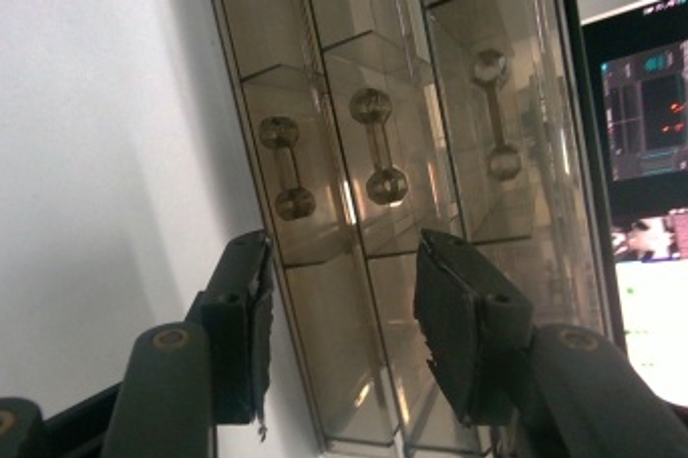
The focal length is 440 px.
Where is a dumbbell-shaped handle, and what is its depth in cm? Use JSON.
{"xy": [377, 145], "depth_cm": 14.0}
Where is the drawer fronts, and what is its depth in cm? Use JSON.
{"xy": [355, 181], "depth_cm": 14.6}
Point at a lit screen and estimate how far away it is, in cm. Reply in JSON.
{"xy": [654, 111], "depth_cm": 127.1}
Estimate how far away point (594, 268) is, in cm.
12.0
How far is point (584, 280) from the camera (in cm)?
12.2
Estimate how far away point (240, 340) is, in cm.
7.3
